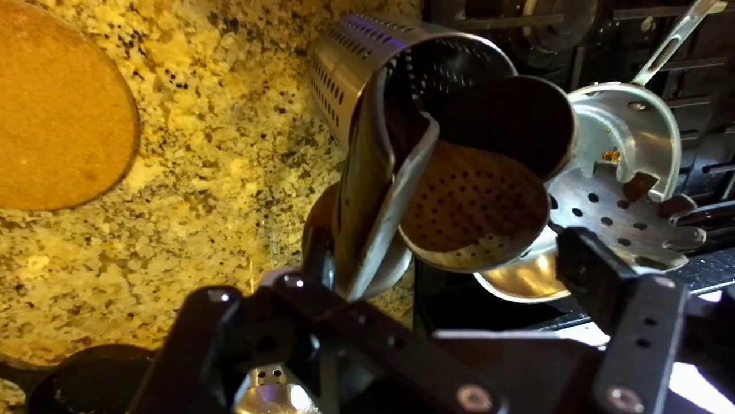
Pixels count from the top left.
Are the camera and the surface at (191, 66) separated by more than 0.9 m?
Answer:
No
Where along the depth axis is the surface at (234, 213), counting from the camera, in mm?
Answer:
451 mm
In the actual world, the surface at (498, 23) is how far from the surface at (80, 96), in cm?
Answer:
38.3 cm
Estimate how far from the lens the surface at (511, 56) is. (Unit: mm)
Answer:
468 mm
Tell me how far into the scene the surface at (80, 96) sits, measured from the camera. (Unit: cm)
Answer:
35.5 cm
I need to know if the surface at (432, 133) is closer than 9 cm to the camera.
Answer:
No
